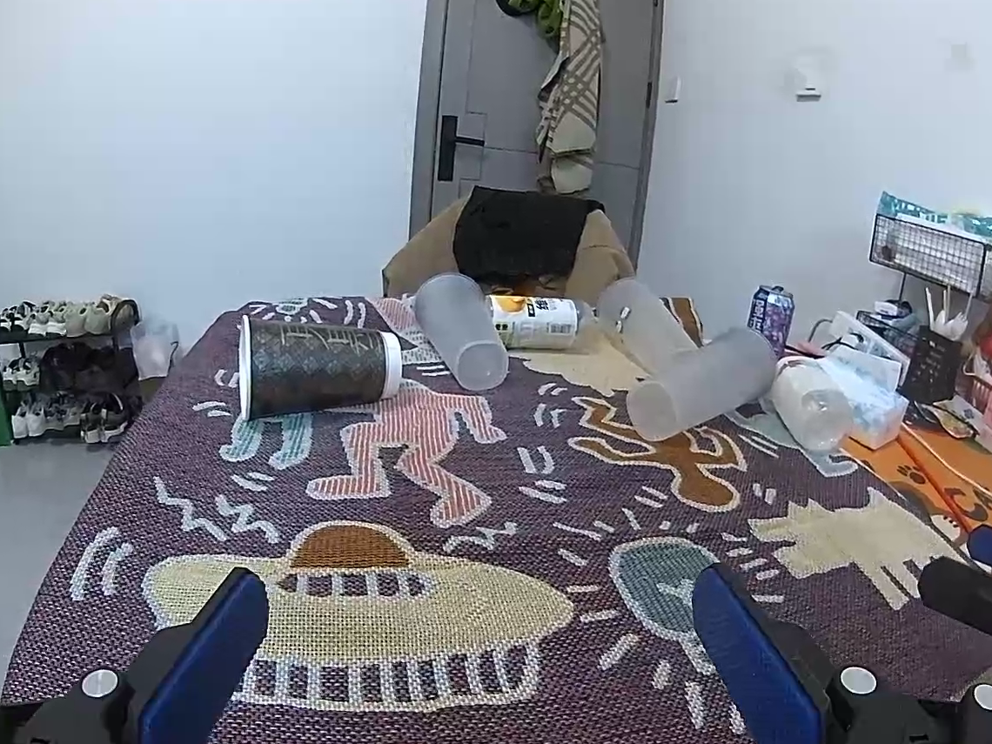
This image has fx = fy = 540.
Hey, how wide's the cup at (451, 304)?
A. 0.017 m B. 0.035 m C. 0.071 m D. 0.008 m
C.

How far back from the lens is the cup at (451, 304)?
A. 1.182 m B. 1.700 m C. 0.822 m D. 0.572 m
D.

Depth reading at the woven rug at (479, 713)?
A. 0.044 m B. 0.212 m C. 0.097 m
B.

